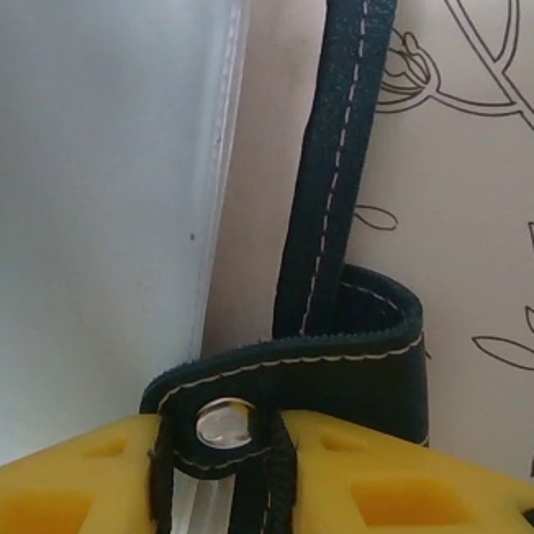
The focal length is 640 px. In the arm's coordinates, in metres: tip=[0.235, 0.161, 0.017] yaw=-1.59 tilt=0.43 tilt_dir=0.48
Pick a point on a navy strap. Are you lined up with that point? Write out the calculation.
Navy strap: pixel (349, 354)
Where the gripper would land: (222, 441)
Error right in the image ≈ 0.019 m
Error up in the image ≈ 0.015 m
Image right, in the arm's axes = (cos(yaw), sin(yaw)) = (cos(-1.59), sin(-1.59)) = (-0.019, -1.000)
Image up, in the arm's axes = (-sin(yaw), cos(yaw)) = (1.000, -0.019)
Move = error right × image right + error up × image up = 0.019 × (-0.019, -1.000) + 0.015 × (1.000, -0.019) = (0.015, -0.019) m
New position = tip + move = (0.235, 0.161) + (0.015, -0.019) = (0.250, 0.142) m
Distance to move = √(0.015² + (-0.019)²) = 0.024 m
Lined up (within 0.02 m)? 0.024 ≥ 0.02, so no
